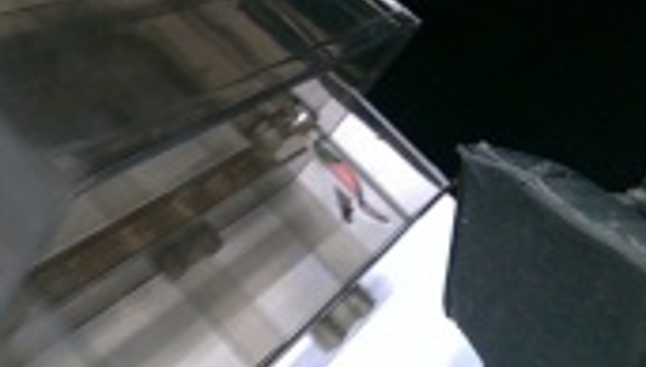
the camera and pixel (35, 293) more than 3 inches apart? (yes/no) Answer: yes
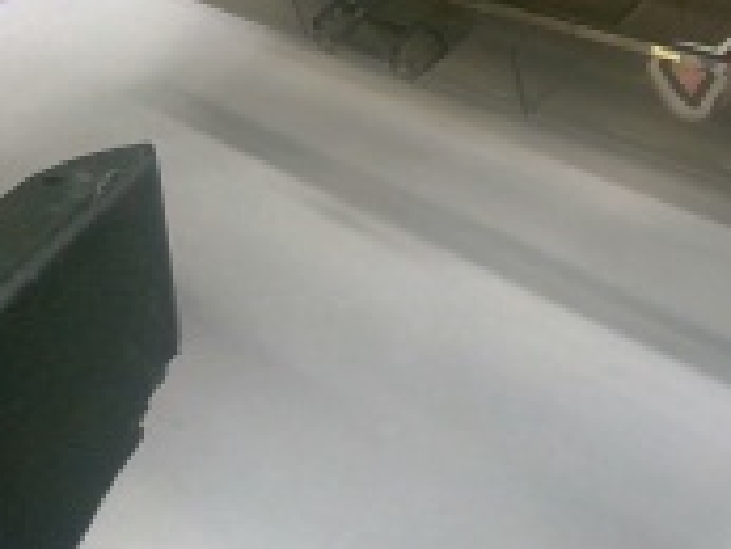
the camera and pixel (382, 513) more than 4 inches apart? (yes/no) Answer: yes
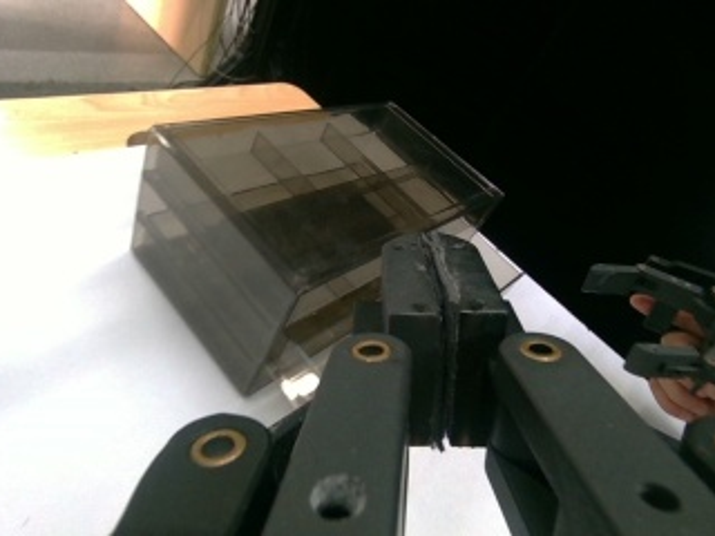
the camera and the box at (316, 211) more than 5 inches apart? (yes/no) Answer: yes
